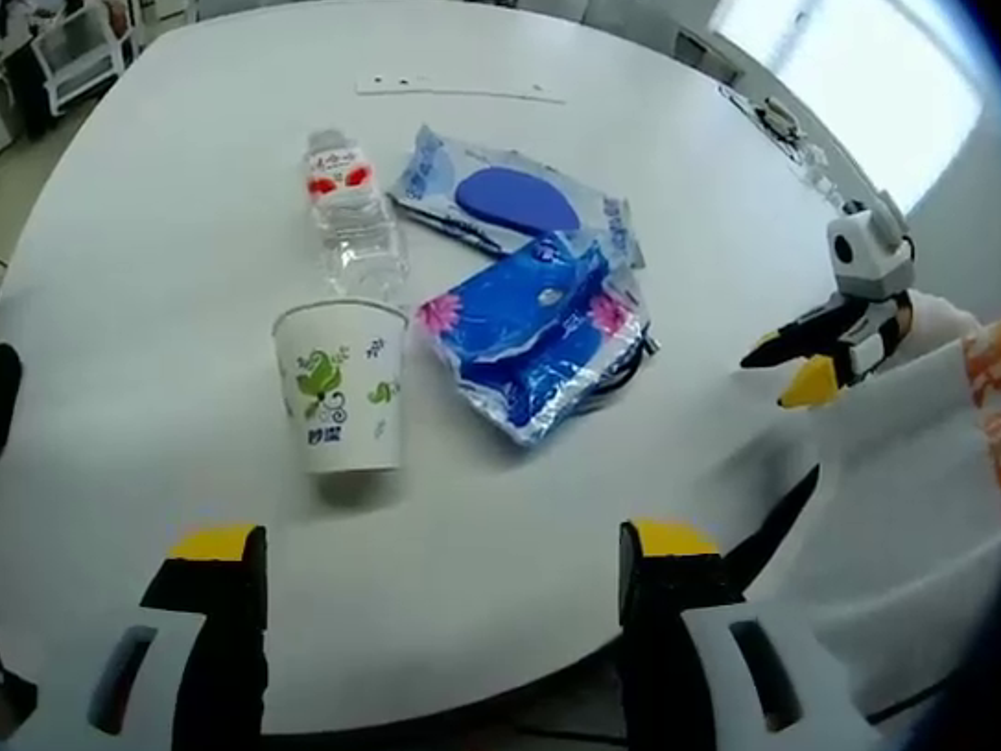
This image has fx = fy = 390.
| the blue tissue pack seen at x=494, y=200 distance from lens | 30.5 centimetres. |
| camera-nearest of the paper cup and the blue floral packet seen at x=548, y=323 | The paper cup. |
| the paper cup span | 8.0 centimetres. |
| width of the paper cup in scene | 5.7 centimetres. |
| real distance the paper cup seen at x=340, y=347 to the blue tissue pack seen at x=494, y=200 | 20.3 centimetres. |
